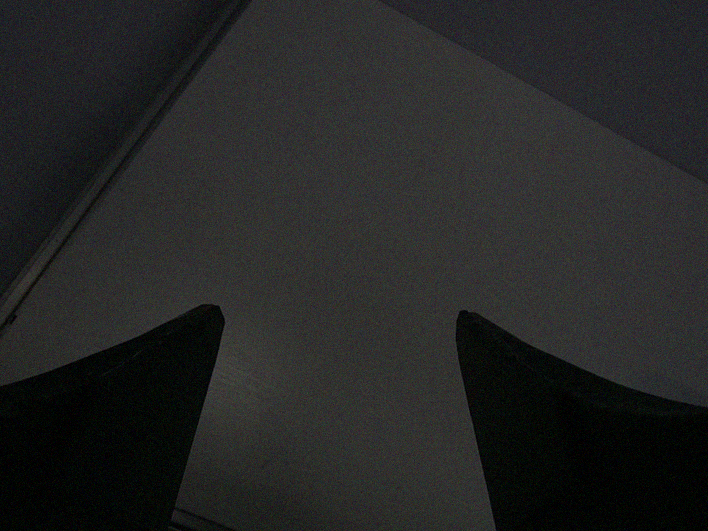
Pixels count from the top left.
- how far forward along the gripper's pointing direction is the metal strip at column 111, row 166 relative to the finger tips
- Approximately 11.4in.
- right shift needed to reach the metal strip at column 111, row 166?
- Nope.
